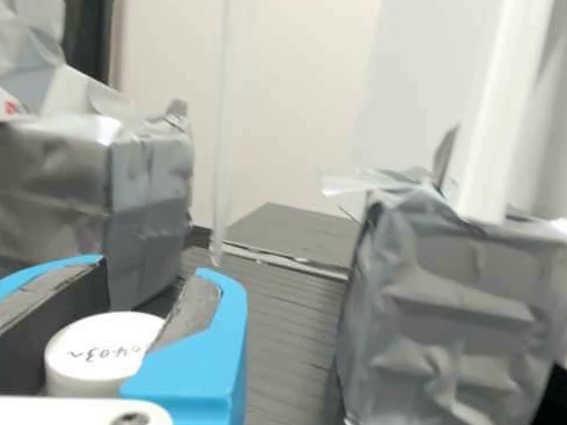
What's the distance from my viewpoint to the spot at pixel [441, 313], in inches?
9.2 inches.
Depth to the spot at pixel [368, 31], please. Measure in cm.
83.2 centimetres.
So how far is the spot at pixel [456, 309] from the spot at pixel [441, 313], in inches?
0.3 inches.
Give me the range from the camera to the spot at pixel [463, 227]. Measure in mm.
225 millimetres.
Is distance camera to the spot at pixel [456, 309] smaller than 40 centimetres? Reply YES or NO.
YES.
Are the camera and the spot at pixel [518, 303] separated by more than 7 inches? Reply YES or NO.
YES.
